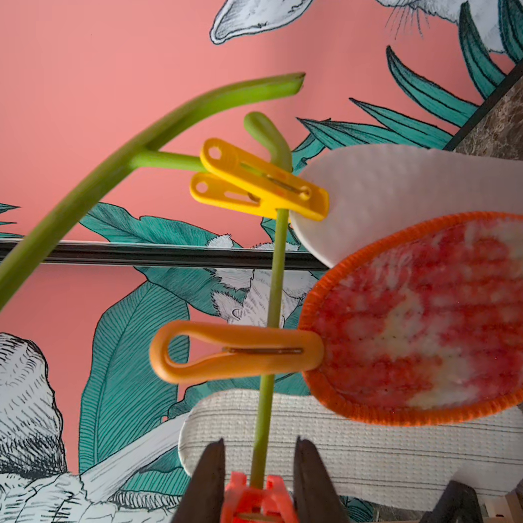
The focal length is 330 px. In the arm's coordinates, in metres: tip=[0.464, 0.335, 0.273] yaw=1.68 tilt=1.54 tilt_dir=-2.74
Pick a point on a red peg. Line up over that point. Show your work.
Red peg: at (260, 509)
Spot straight below the gripper: (256, 455)
Offset right in the image: about -0.001 m
Offset up in the image: about -0.012 m
Image right, in the arm's axes = (cos(yaw), sin(yaw)) = (cos(1.68), sin(1.68)) = (-0.109, 0.994)
Image up, in the arm's axes = (-sin(yaw), cos(yaw)) = (-0.994, -0.109)
Move = offset right * image right + offset up * image up = -0.001 * (-0.109, 0.994) + (-0.012) * (-0.994, -0.109) = (0.012, 0.000) m
Goal = tip + move = (0.464, 0.335) + (0.012, 0.000) = (0.476, 0.335) m
Distance to move = sqrt(0.012^2 + 0.000^2) = 0.012 m
Lined up before the move (within 0.02 m)? 0.012 < 0.02, so yes
